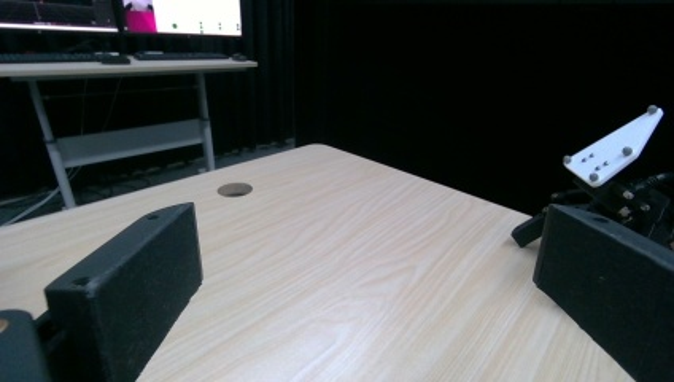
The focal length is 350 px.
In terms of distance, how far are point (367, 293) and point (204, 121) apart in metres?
1.951

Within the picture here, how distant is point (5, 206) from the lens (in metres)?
1.807

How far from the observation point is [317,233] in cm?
40.8

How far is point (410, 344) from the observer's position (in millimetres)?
270

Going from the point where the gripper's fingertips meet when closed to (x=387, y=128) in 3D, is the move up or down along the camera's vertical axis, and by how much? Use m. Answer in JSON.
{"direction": "up", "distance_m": 0.302}

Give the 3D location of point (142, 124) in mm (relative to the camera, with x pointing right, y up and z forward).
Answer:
(-1163, 394, 2049)

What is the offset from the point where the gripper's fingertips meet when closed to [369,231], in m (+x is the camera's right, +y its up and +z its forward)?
(0.029, -0.041, 0.302)

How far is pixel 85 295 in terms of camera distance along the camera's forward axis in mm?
53

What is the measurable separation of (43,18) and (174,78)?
664 mm

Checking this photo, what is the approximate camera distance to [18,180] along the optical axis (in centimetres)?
181.8

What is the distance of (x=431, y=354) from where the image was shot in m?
0.263

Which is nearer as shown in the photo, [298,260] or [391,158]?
[298,260]

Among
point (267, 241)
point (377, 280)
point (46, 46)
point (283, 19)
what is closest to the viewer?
point (377, 280)

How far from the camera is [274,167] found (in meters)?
0.587

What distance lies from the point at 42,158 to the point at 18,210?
29.5 cm

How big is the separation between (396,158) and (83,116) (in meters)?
1.674

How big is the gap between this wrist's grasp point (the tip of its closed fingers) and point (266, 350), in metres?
0.194

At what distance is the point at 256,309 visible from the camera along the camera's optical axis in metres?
0.294

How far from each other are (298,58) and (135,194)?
135.1 centimetres

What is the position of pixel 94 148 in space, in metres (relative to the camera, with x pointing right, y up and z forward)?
(-1.226, 0.213, 1.731)

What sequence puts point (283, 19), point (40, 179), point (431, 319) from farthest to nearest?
1. point (283, 19)
2. point (40, 179)
3. point (431, 319)

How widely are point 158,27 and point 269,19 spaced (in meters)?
0.890

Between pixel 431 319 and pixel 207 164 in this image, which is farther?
pixel 207 164

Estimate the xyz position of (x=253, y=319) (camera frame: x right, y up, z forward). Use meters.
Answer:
(-0.069, -0.106, 0.284)

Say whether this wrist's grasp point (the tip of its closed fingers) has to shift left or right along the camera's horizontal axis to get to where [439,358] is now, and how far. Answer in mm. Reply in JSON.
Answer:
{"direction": "right", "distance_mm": 68}

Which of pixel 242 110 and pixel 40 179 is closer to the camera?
pixel 40 179

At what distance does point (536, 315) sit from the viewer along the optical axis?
0.305 meters
